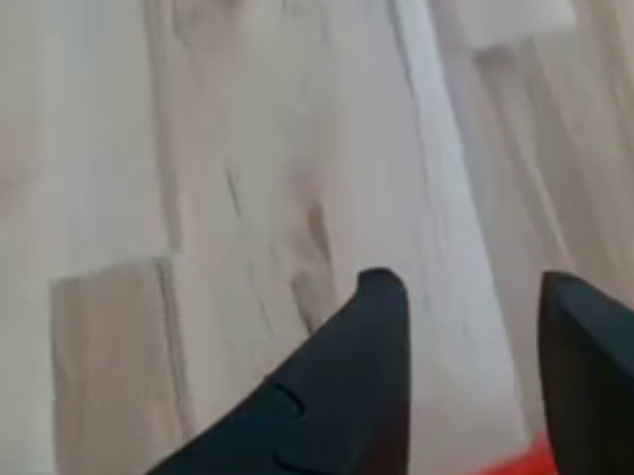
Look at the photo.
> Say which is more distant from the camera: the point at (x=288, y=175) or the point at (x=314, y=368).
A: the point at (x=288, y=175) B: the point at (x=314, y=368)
A
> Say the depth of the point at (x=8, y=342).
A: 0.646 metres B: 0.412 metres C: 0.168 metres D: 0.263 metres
D
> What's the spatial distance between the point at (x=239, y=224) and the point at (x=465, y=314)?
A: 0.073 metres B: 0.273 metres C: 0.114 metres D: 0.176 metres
A
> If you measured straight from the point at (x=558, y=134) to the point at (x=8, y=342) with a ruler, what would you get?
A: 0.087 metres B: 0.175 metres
B
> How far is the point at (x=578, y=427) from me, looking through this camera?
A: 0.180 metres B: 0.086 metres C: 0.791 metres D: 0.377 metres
B
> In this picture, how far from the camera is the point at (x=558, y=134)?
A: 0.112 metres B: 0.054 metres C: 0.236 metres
C
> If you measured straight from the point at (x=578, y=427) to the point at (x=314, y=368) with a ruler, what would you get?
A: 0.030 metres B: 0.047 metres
A
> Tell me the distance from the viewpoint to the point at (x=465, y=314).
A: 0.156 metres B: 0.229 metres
B
